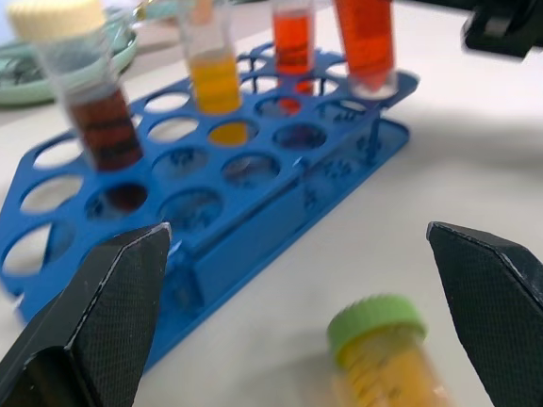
40 cm — is the surface at x=95, y=94 closer than that to the camera?

Yes.

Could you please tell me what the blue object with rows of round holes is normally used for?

Holding tubes upright

Am I right that the red tube @ x=292, y=34 is closer to the camera than the surface at x=47, y=170, or not?

No.

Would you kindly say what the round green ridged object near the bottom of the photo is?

A screw cap

camera to the surface at x=292, y=147 distance pls
In cm, please. Roughly is fine.

About 20 cm.

Based on this photo, what's the distance between the surface at x=0, y=331 and the red tube @ x=292, y=34 in cm? Roughly is fine.

About 23 cm.

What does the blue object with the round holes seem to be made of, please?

Plastic

